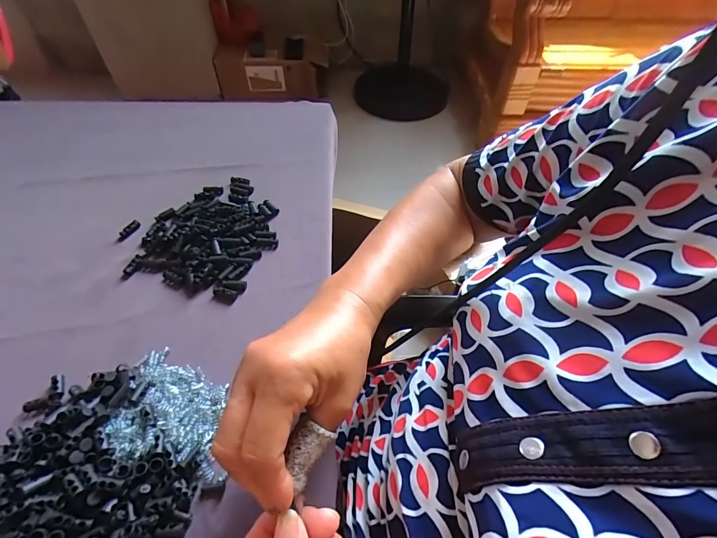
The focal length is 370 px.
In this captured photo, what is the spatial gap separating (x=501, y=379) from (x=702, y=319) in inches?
3.53

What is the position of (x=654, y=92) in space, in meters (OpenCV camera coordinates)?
(0.158, -0.094, 0.196)

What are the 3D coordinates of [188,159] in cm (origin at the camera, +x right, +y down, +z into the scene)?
(-28.4, -18.4, 61.5)

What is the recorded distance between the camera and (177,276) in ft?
1.283

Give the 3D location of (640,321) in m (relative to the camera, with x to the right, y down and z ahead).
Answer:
(0.130, 0.024, 0.171)

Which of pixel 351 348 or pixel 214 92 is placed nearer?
pixel 351 348

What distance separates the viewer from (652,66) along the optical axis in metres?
0.215

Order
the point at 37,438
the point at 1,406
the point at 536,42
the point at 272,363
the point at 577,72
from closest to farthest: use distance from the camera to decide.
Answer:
the point at 272,363, the point at 37,438, the point at 1,406, the point at 536,42, the point at 577,72

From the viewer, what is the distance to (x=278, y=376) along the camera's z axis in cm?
18.7

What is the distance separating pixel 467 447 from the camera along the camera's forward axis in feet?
0.650

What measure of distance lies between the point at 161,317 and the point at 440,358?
0.272 meters

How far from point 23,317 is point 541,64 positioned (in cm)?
151.2

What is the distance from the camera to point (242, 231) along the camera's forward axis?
1.392ft

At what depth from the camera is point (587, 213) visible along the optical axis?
209 mm

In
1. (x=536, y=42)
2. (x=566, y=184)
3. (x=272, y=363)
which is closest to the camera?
(x=272, y=363)

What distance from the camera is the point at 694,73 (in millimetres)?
186

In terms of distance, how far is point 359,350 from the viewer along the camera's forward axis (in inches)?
9.03

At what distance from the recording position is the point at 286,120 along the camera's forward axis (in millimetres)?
586

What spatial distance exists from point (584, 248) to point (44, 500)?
382 millimetres

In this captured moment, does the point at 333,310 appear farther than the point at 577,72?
No

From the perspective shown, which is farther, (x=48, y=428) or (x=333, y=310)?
(x=48, y=428)

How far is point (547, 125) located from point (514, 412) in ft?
0.683

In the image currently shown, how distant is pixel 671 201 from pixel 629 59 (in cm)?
173.2
